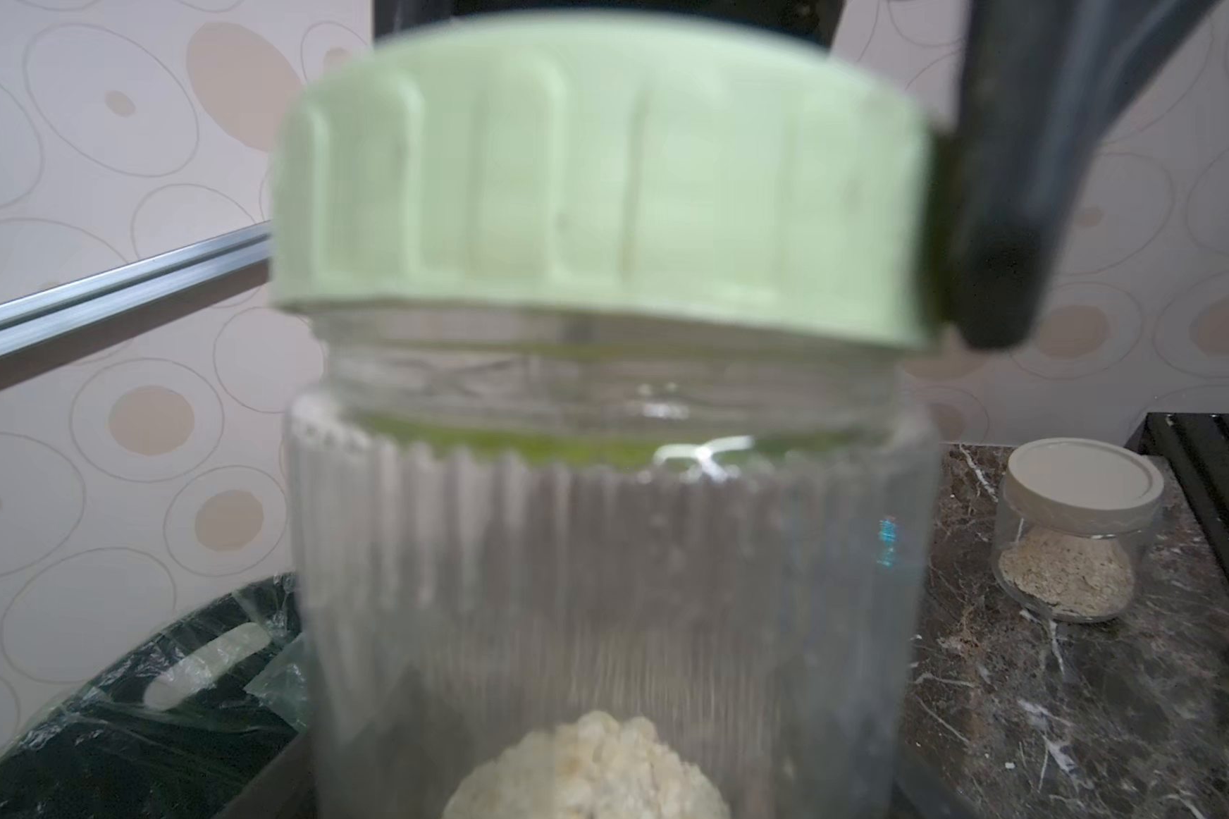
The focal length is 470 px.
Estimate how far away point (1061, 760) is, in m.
0.304
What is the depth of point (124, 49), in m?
0.402
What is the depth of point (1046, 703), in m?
0.332
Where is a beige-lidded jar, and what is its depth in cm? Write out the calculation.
Pixel: (1077, 518)
Edge pixels: (1055, 618), (1092, 440)
Span in the image = sqrt((1092 - 1055)^2 + (618 - 440)^2) = 182 px
True span ≈ 13.2 cm
Depth = focal length * true span / span in the image = 470 * 13.2 / 182 = 34.1 cm
